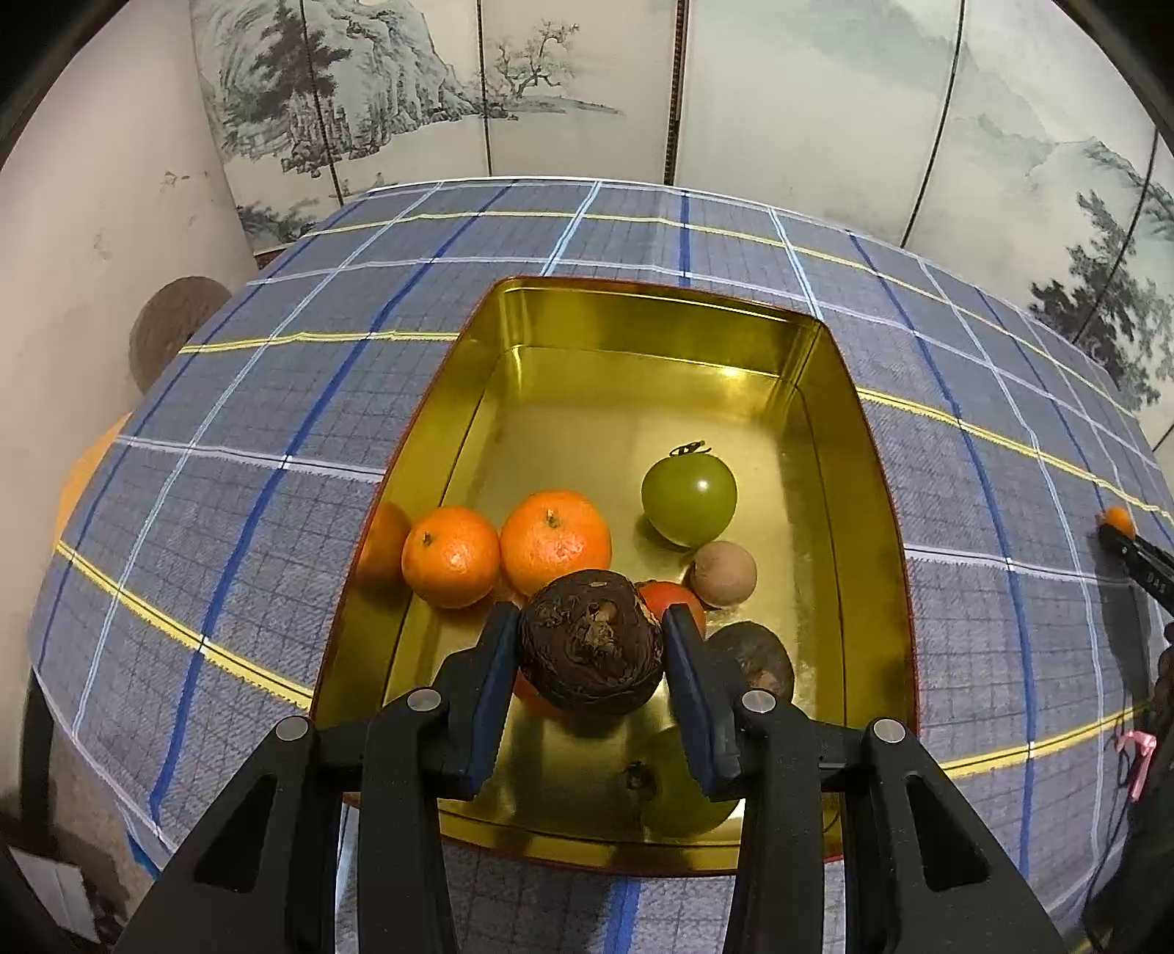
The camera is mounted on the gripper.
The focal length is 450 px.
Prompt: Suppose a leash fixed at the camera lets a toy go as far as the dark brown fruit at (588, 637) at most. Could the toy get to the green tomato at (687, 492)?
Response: no

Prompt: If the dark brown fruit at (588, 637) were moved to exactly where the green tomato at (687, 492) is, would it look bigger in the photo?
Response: no

